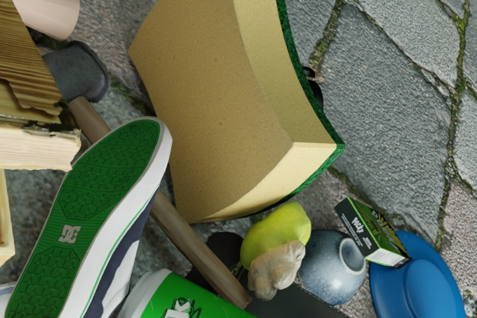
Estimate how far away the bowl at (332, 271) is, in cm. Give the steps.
Edges: (332, 230), (332, 305)
Physical size ≈ 9.7 cm
Size in the image = 305 − 230 = 75 px
Focal length ≈ 640 px
Distance from the camera = focal length × physical size / size in the image = 640 × 9.7 / 75 = 82.8 cm
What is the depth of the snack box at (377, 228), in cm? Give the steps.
Edges: (348, 196), (395, 268)
Physical size ≈ 11.5 cm
Size in the image = √((395 − 348)² + (268 − 196)²) = 86 px
Distance from the camera = focal length × physical size / size in the image = 640 × 11.5 / 86 = 85.6 cm
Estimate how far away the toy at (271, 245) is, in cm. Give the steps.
Edges: (272, 211), (272, 299)
Physical size ≈ 9.1 cm
Size in the image = 299 − 211 = 88 px
Distance from the camera = focal length × physical size / size in the image = 640 × 9.1 / 88 = 66.2 cm
